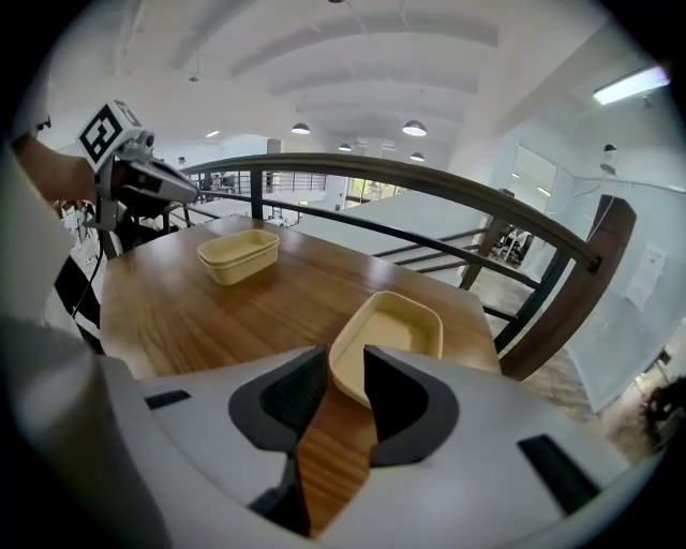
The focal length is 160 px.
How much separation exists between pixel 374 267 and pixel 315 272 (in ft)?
0.524

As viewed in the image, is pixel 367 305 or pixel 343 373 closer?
pixel 343 373

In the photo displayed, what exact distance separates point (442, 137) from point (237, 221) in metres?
6.624

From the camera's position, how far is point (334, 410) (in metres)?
0.143

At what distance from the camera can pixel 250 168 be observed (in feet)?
2.238

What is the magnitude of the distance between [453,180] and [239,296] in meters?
0.621

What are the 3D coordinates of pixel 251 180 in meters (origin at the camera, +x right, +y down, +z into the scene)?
(-0.522, -0.478, 0.744)

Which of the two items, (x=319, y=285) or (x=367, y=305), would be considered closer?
(x=367, y=305)

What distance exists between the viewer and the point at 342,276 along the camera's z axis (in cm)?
37.1

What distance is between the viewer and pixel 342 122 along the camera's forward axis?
186.53 inches

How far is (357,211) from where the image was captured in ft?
7.171

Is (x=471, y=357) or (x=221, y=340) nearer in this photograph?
(x=221, y=340)

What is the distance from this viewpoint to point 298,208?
2.315 feet

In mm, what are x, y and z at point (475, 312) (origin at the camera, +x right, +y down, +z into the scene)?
(311, 108, 321)

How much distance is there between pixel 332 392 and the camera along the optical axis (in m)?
0.160

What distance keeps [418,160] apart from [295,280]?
6457 millimetres

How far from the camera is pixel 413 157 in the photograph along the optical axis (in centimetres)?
481.0

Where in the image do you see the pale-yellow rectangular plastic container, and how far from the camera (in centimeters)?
[390,327], 25.0 centimeters
